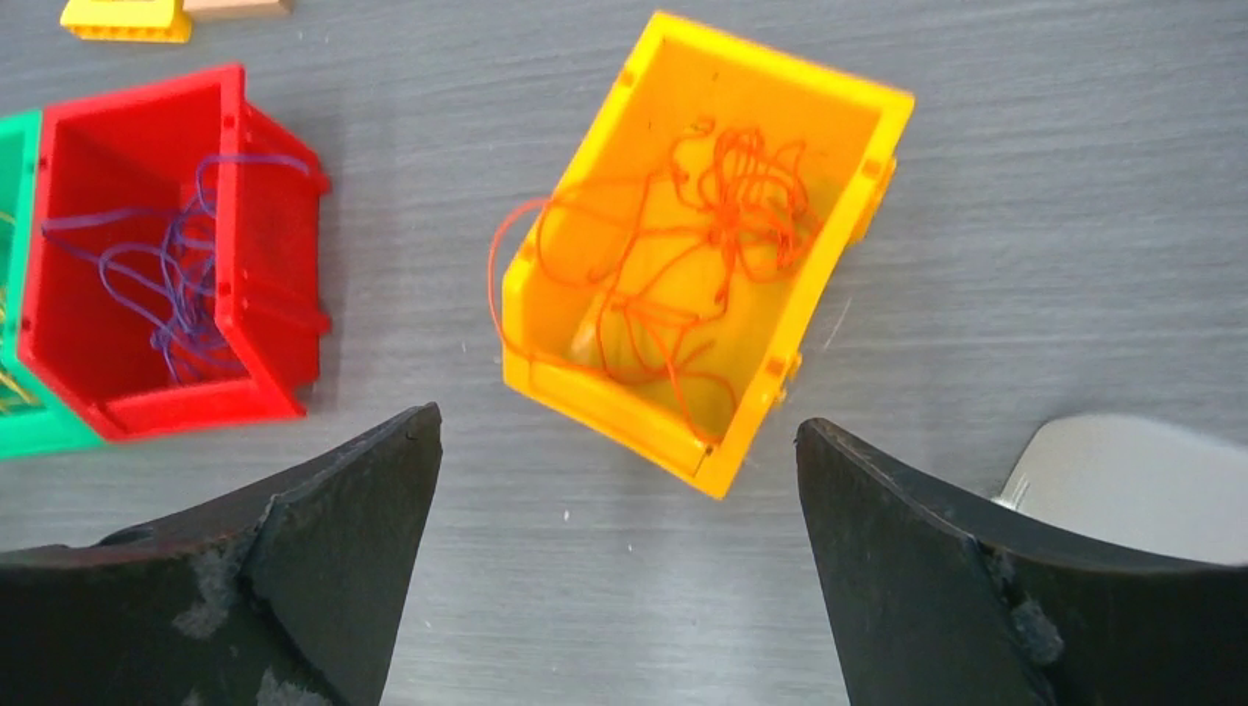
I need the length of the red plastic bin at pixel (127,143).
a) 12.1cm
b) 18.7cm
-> b) 18.7cm
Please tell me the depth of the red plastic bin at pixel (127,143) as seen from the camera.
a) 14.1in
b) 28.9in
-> a) 14.1in
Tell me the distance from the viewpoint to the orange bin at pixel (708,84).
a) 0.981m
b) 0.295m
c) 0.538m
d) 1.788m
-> b) 0.295m
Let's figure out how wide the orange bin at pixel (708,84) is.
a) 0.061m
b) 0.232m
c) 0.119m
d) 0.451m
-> c) 0.119m
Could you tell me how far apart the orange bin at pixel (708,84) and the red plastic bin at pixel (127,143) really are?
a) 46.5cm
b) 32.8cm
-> b) 32.8cm
